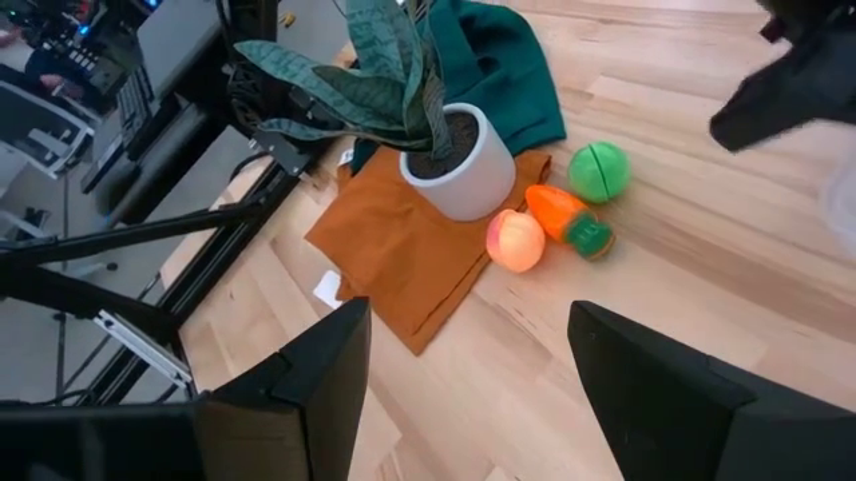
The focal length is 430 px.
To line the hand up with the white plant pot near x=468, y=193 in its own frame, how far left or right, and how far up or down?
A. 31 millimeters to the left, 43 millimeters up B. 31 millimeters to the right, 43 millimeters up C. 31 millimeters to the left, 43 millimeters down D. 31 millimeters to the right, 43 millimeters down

D

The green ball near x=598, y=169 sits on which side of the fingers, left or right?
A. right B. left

A

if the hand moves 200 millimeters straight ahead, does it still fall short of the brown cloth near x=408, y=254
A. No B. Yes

B

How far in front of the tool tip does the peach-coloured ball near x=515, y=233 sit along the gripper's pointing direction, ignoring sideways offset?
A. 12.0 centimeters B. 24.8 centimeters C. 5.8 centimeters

B

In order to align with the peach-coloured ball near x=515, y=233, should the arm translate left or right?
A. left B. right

B

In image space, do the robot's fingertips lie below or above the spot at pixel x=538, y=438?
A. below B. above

B

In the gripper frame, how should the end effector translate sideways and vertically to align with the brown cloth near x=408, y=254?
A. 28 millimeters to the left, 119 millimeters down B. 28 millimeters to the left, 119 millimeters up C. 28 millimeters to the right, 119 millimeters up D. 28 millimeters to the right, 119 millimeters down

A

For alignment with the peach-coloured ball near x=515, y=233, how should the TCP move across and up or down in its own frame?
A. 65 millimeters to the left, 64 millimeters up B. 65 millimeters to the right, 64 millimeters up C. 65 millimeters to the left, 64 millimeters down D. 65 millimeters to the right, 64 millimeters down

D

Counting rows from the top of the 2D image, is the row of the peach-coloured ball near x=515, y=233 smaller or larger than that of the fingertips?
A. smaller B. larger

A

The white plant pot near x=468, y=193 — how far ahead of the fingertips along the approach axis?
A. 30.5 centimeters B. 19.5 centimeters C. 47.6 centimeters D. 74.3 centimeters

A

